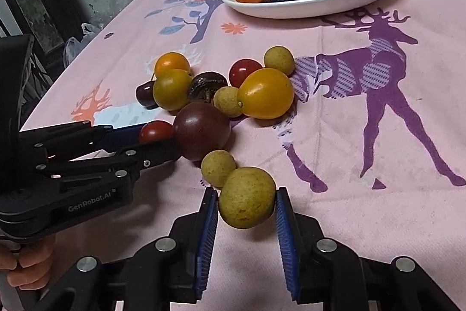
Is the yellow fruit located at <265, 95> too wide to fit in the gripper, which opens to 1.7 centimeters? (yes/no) Yes
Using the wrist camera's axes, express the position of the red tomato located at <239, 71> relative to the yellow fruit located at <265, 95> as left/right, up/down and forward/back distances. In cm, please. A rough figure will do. Left: 2 centimeters, up: 2 centimeters, forward: 3 centimeters
